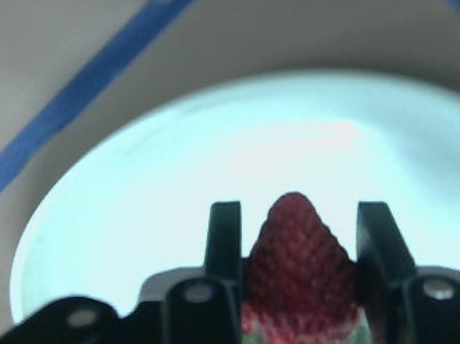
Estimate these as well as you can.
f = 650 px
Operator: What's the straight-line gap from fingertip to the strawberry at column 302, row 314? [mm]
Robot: 24 mm
